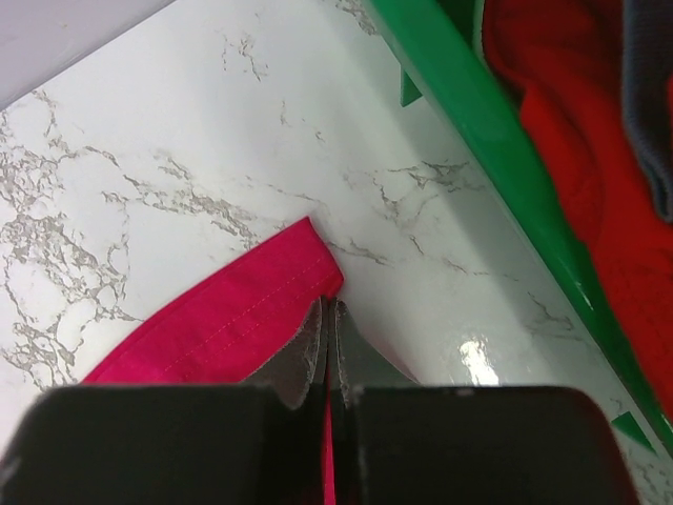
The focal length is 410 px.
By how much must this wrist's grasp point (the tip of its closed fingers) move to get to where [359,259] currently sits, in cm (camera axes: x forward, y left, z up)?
(0.4, -1.1, 1.9)

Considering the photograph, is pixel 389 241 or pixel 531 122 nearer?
pixel 531 122

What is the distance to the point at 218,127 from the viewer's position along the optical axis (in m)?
0.16

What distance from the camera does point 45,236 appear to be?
173 millimetres

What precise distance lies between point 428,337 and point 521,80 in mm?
91

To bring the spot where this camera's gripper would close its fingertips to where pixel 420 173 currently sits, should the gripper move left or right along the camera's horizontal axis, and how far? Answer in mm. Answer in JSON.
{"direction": "right", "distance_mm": 33}

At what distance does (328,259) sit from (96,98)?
120 millimetres

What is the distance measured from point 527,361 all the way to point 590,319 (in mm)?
67

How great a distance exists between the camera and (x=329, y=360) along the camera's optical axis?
0.09 m

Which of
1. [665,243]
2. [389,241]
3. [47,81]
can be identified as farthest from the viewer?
[47,81]

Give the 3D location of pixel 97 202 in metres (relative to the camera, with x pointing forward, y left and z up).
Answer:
(0.170, 0.099, 0.021)

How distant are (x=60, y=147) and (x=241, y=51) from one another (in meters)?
0.09

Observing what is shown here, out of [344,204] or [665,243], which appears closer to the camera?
[665,243]

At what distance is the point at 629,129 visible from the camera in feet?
0.21

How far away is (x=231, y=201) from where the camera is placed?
0.16 meters

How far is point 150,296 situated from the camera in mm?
165

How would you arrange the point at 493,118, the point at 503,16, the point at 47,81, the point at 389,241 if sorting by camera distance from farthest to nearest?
the point at 47,81 > the point at 389,241 > the point at 503,16 > the point at 493,118

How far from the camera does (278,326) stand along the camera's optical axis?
0.15m

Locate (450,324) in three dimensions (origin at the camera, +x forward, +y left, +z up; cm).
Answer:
(14.8, -4.2, -2.6)

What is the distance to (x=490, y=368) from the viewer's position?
0.478ft

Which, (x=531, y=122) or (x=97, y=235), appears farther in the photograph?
(x=97, y=235)

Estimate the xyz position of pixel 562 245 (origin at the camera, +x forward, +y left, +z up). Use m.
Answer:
(0.084, -0.047, 0.002)

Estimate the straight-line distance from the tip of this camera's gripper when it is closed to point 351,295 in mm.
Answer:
11

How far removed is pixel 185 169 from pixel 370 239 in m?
0.08

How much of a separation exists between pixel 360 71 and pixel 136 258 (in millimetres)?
115

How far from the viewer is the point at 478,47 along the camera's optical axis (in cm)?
11.7

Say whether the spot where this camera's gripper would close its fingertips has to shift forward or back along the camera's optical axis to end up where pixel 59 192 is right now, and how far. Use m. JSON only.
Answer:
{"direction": "forward", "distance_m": 0.023}
